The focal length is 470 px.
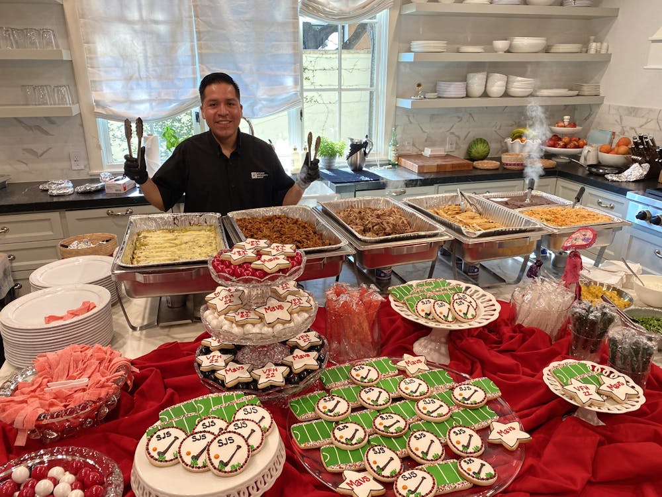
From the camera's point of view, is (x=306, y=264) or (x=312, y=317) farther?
(x=306, y=264)

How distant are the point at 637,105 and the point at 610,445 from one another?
4.19 meters

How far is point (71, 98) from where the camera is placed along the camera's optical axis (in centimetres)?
373

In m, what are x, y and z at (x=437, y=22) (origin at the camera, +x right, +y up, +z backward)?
(0.98, 2.07, -4.30)

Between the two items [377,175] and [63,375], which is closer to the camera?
[63,375]

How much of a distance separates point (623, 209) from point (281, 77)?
297 centimetres

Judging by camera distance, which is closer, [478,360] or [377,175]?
[478,360]

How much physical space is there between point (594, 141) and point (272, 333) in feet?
15.1

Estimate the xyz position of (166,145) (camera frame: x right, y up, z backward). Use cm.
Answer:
(-141, 88, -402)

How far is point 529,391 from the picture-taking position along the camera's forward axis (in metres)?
1.33

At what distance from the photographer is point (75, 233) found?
3.33 metres

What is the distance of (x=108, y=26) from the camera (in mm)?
3570

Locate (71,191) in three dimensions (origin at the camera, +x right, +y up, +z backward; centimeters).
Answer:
(-189, 41, -340)

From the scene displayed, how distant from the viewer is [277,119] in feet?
14.2

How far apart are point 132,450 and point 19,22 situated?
3689 millimetres

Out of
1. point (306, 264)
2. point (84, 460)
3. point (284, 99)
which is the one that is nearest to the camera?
point (84, 460)

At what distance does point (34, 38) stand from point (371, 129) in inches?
112

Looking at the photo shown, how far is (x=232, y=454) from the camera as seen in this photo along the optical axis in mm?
927

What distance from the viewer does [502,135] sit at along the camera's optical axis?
191 inches

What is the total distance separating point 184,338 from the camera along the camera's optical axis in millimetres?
1650

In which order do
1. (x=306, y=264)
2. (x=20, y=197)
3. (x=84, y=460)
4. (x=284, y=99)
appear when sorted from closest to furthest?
(x=84, y=460) → (x=306, y=264) → (x=20, y=197) → (x=284, y=99)

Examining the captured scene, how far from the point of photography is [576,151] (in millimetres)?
4488

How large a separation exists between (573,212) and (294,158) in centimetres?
250
